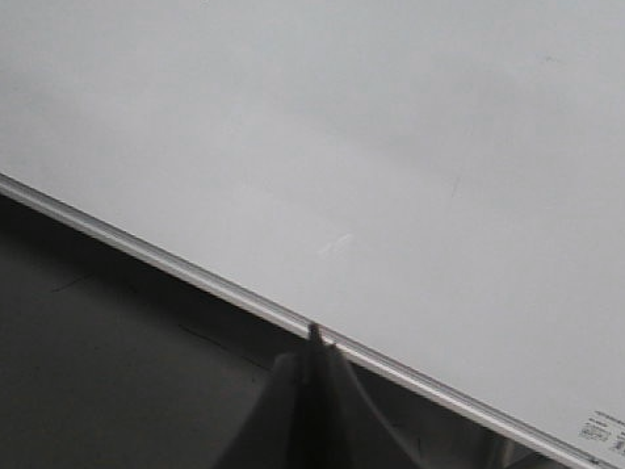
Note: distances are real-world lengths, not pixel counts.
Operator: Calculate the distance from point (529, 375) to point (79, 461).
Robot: That's roughly 90.0 cm.
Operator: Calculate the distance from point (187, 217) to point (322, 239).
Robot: That's roughly 11.2 cm.
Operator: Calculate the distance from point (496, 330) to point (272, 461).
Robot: That's roughly 40.9 cm.
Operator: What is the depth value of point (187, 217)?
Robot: 50.9 cm from the camera.
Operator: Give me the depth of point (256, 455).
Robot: Looks like 8.0 cm.
